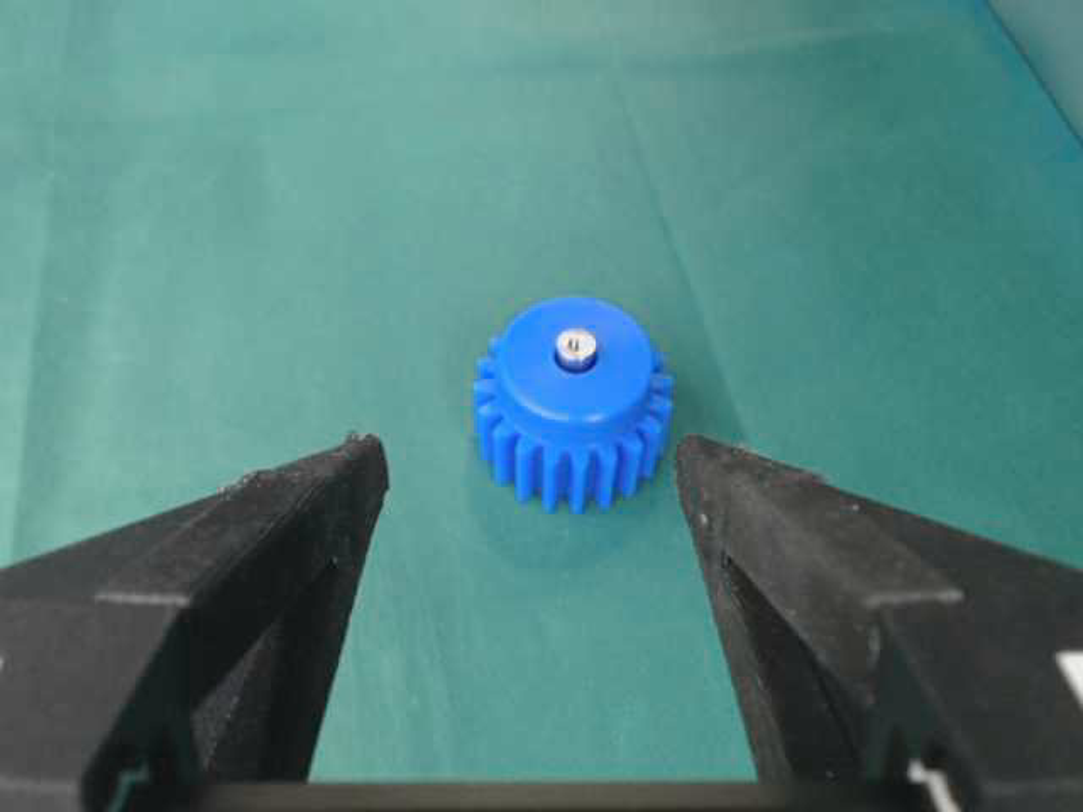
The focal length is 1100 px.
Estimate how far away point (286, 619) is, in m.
0.13
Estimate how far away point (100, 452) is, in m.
0.37
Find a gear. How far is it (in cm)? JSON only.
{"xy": [574, 405], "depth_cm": 33.0}
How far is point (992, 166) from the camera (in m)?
0.45
